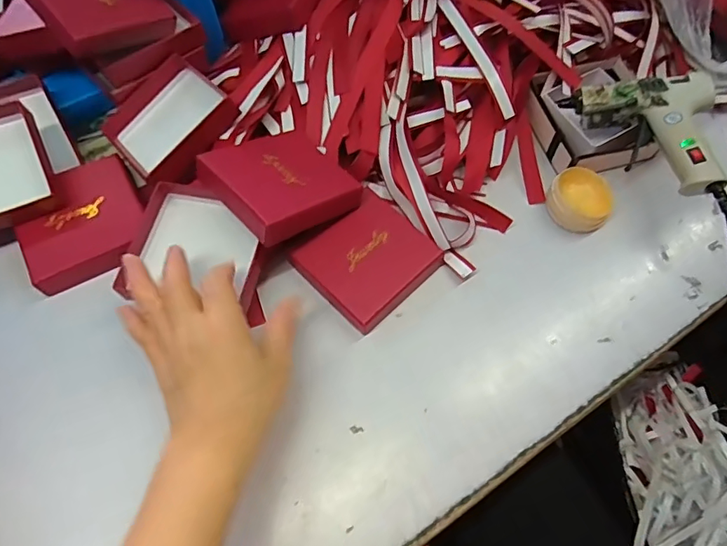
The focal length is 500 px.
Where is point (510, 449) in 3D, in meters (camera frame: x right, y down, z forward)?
(0.105, 0.125, 0.349)

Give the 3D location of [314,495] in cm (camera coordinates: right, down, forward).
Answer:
(-3.1, 14.8, 34.2)

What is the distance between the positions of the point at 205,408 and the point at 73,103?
33.8 cm

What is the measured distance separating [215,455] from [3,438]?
0.20 metres

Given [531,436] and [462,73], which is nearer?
[531,436]

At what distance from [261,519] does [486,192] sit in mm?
315

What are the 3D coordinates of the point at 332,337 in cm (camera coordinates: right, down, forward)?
(-2.2, 5.0, 39.0)

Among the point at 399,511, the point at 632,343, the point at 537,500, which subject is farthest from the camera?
the point at 537,500

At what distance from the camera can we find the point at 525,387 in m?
0.36

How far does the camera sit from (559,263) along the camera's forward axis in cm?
41.5

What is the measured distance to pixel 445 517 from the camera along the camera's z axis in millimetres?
334

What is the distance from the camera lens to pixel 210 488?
27.3cm

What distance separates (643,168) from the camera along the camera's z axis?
44.9 centimetres

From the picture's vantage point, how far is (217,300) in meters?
0.32

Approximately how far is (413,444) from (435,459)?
0.060ft

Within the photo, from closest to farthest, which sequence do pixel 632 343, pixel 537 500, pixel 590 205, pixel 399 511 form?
1. pixel 399 511
2. pixel 632 343
3. pixel 590 205
4. pixel 537 500

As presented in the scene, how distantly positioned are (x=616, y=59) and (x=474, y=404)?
0.36 m

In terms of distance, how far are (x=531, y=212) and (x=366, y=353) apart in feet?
0.63

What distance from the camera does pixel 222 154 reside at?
402mm

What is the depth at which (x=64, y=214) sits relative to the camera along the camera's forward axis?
414 mm

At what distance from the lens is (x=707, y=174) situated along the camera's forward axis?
37.4cm

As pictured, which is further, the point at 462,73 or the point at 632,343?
the point at 462,73

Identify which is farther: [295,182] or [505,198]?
[505,198]
